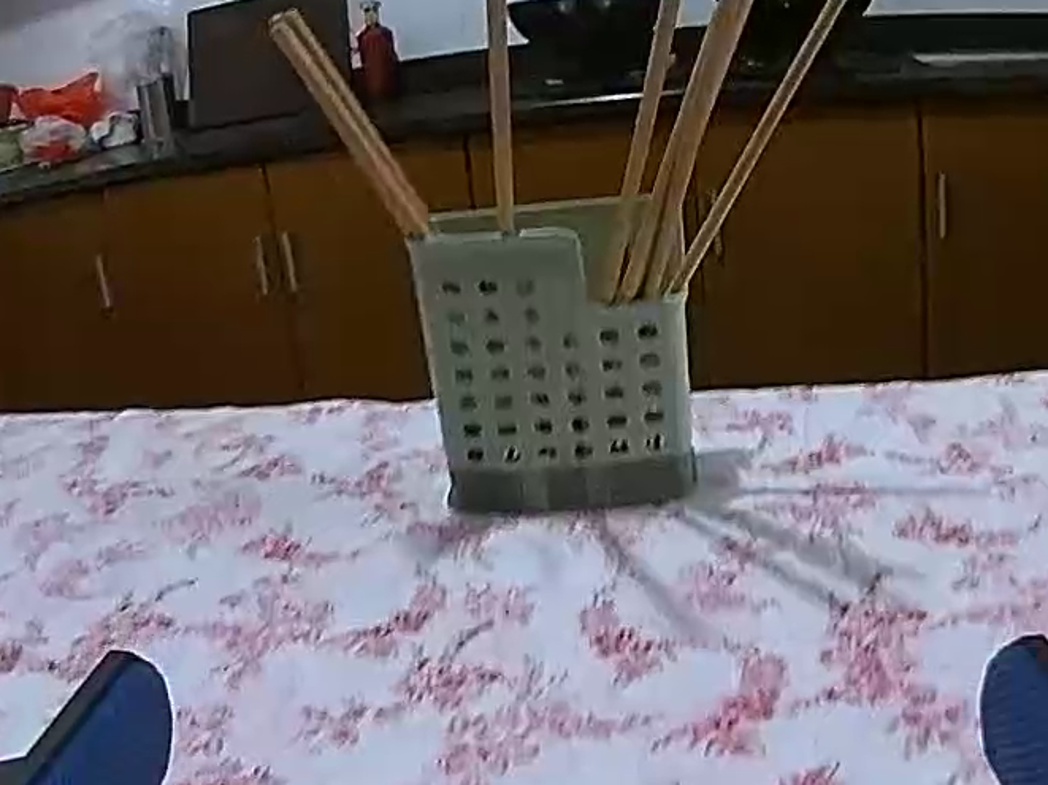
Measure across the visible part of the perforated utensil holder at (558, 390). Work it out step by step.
Actual span ≈ 12.4 cm
Opposite edges: (431, 370), (685, 345)
Span in the image = sqrt((685 - 431)^2 + (370 - 345)^2) = 255 px
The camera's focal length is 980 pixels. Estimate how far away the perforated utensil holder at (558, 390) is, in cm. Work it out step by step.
Distance = focal length * actual span / span in the image = 980 * 12.4 / 255 = 47.7 cm
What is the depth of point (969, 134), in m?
1.489
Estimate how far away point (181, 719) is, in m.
0.346
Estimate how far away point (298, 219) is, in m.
1.698
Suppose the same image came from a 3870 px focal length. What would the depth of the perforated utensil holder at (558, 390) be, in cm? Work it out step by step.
Distance = focal length * actual span / span in the image = 3870 * 12.4 / 255 = 188.2 cm
